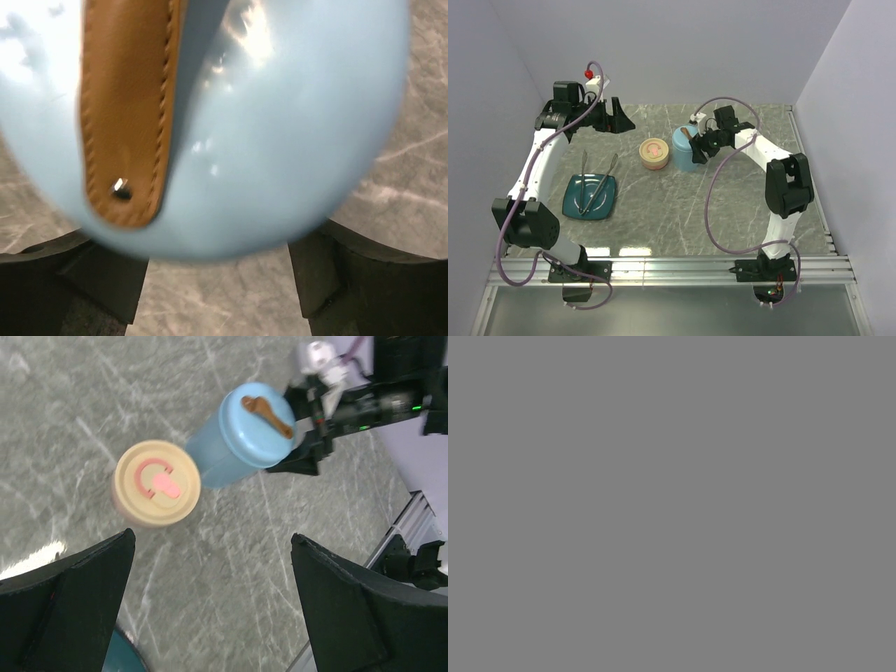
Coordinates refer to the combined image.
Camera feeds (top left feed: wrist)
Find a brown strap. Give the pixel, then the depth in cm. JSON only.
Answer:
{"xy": [126, 112], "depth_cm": 5.7}

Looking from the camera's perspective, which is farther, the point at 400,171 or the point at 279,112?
the point at 400,171

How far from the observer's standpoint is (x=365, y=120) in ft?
0.20

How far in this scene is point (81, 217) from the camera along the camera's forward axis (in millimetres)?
71

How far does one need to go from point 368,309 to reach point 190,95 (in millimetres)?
62

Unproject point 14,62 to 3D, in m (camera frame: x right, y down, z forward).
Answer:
(-0.049, -0.024, 0.062)

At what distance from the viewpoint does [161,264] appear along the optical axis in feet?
0.83

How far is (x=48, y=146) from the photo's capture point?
0.215 ft

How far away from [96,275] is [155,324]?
22.0 centimetres

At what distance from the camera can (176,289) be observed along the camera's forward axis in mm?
255

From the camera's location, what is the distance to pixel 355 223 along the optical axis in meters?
0.22

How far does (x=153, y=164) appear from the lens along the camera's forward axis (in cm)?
6.2

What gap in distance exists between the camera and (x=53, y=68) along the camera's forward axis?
0.06 meters

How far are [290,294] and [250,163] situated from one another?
21.2 cm

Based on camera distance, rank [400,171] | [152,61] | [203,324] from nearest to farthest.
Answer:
[152,61], [400,171], [203,324]

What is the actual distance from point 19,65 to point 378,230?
23.9cm

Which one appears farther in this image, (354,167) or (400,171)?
(400,171)

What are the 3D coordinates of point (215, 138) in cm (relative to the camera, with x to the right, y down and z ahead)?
(-0.3, -0.6, 6.2)
